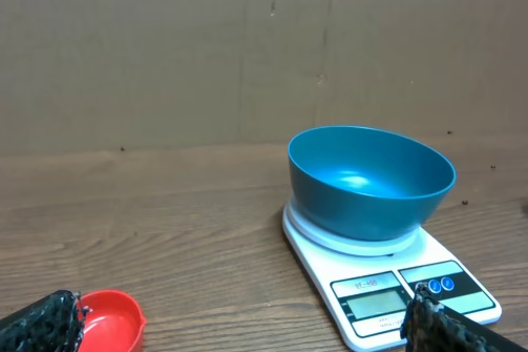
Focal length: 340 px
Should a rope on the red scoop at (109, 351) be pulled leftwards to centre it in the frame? no
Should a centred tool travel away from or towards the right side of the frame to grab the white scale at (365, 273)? towards
